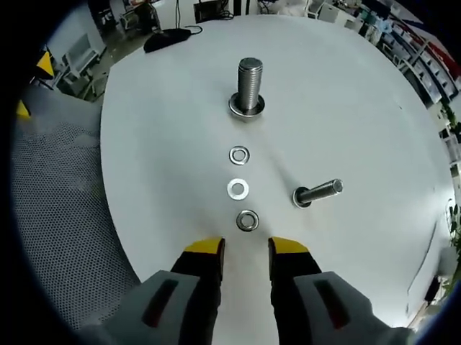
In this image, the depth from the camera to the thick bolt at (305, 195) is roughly five inches.
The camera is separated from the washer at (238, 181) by five inches.
